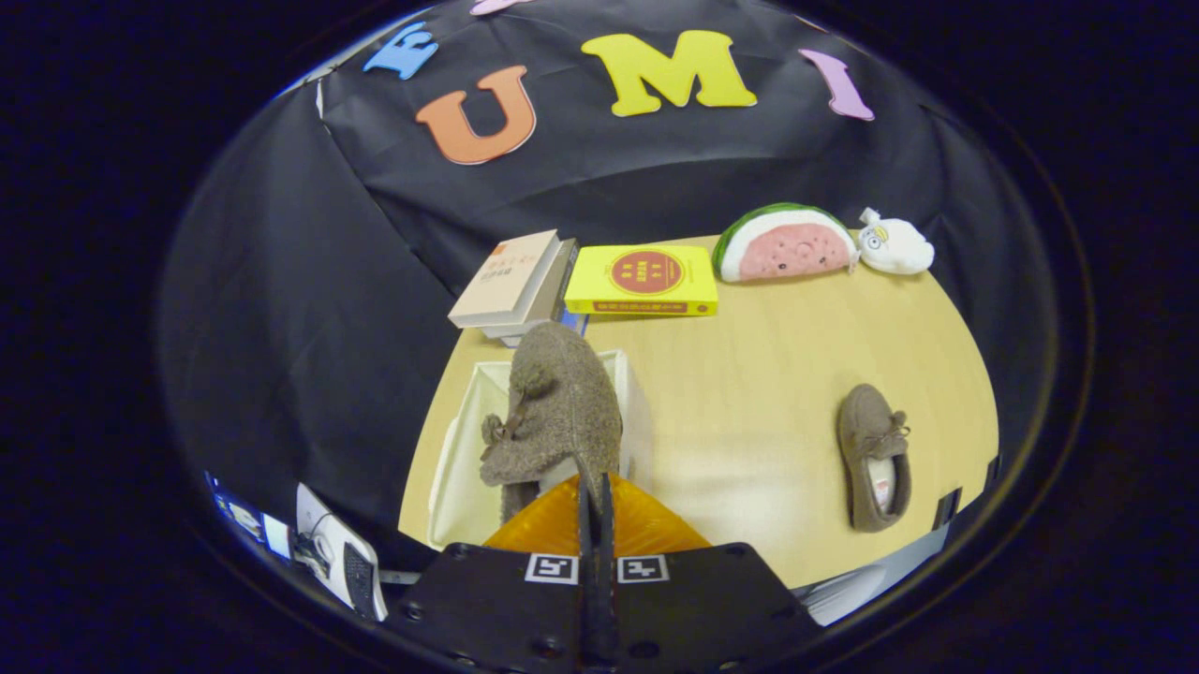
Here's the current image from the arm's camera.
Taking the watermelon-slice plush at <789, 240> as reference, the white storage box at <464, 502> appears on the left side in the photo.
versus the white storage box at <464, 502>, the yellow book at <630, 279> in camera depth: farther
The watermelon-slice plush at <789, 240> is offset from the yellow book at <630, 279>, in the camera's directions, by 28.9 cm to the right, 8.3 cm up and 8.8 cm back.
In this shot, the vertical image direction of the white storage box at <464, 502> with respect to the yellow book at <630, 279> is down.
